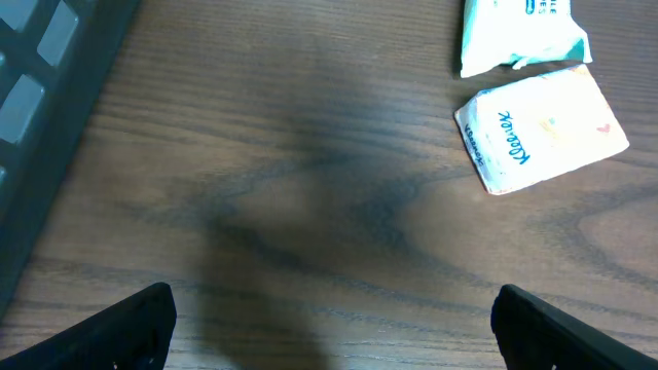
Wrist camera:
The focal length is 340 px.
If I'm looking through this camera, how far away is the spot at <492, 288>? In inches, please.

The spot at <492, 288> sits about 7 in away.

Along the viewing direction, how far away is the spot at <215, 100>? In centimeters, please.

It's roughly 19 cm from the lens.

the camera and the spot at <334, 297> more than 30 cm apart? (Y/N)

N.

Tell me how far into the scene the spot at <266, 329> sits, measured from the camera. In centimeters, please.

16 cm.

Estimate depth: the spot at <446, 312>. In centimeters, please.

I'd estimate 17 cm.

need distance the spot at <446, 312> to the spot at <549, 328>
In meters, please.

I get 0.11 m.

